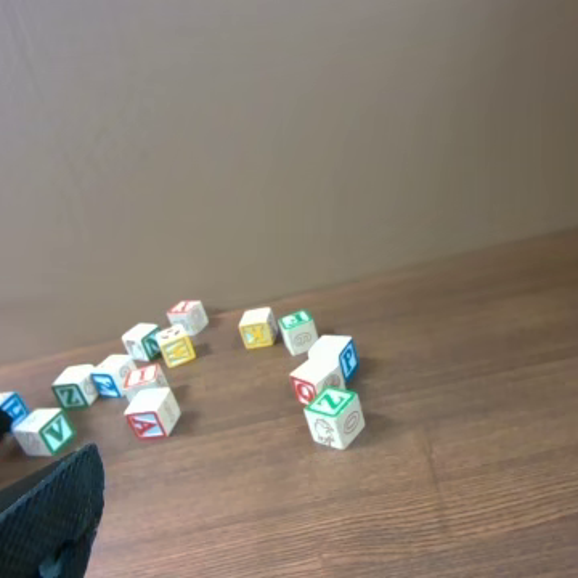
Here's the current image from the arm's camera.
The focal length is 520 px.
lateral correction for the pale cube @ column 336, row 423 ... Left.
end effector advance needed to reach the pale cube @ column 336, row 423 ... 8.9 in.
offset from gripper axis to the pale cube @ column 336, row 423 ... Left by 0.6 in, then down by 6.7 in.
